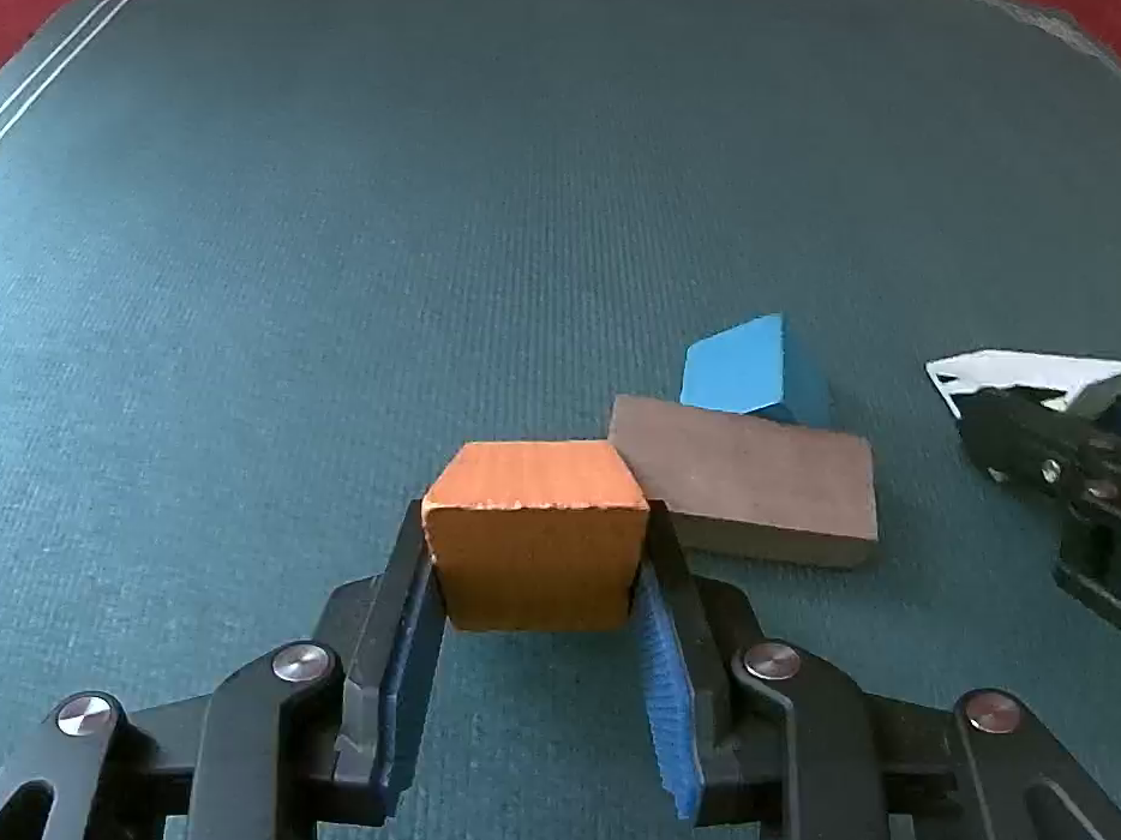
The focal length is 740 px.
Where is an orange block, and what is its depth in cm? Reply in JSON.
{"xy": [537, 545], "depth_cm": 9.9}
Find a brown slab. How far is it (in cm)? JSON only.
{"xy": [748, 475], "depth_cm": 14.2}
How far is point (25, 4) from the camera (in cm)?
48.2
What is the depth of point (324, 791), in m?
0.061
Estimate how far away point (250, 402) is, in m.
0.164
